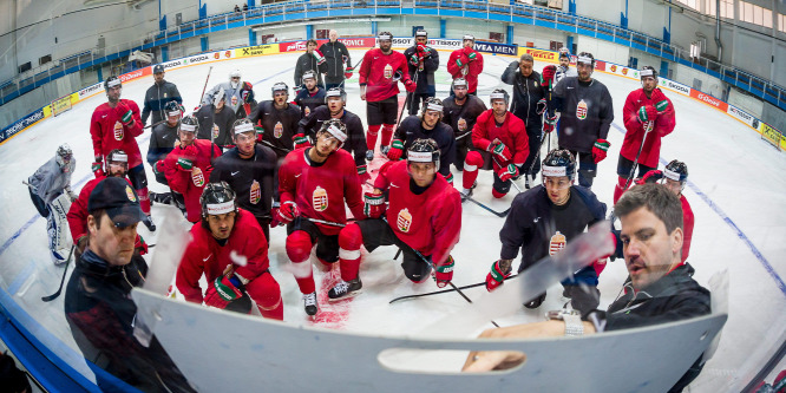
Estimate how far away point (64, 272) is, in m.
1.525
